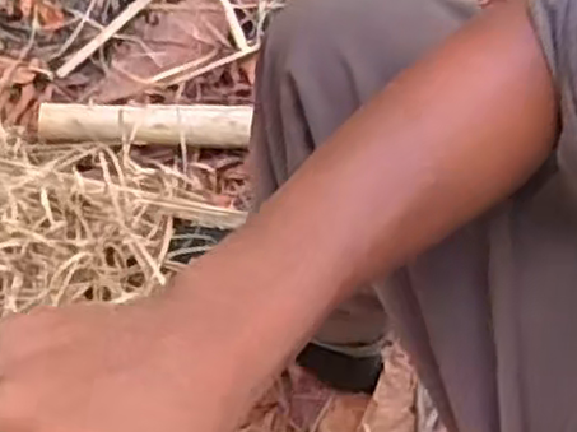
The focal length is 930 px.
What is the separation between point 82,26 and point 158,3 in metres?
0.088

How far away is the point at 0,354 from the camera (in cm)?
31.1

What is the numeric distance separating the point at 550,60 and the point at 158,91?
657 millimetres

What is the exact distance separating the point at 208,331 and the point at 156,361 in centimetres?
2.3

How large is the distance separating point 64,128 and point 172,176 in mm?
125

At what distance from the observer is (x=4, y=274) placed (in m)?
0.761

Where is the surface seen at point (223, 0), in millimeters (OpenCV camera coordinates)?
(-72, -240, 1043)

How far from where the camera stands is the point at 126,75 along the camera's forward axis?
1009mm

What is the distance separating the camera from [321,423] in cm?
83.2

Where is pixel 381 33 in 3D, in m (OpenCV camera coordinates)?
(0.047, -0.092, 0.466)

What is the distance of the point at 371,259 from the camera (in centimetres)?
36.3

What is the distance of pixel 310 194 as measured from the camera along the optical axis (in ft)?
1.203

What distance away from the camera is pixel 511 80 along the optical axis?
0.396m

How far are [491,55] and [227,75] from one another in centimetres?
62.5

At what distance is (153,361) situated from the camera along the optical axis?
0.316m

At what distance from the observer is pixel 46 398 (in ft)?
0.973

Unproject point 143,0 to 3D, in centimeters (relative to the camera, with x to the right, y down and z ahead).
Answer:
(-16.3, -24.2, 106.1)
